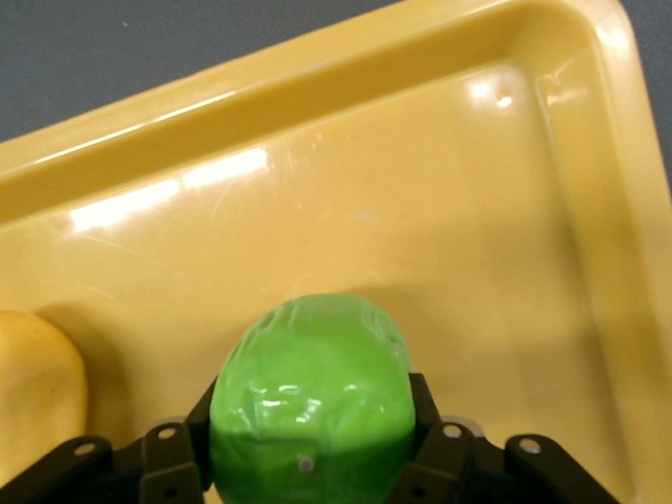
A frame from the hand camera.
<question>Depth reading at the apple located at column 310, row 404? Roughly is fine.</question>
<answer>Estimated at 103 mm.</answer>
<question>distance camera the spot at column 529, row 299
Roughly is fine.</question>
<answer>It's about 185 mm away.</answer>
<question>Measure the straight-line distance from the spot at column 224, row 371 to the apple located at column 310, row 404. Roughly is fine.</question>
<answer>Just about 30 mm.</answer>
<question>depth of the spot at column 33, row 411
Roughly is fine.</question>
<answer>Around 157 mm.</answer>
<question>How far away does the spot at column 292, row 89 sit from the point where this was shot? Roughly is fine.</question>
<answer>The camera is 158 mm from the spot at column 292, row 89.</answer>
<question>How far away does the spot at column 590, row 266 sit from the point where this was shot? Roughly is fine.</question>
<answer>Close to 177 mm.</answer>
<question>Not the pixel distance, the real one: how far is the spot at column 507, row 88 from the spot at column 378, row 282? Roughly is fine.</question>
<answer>About 102 mm apart.</answer>
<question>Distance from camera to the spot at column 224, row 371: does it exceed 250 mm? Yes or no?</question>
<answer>No</answer>
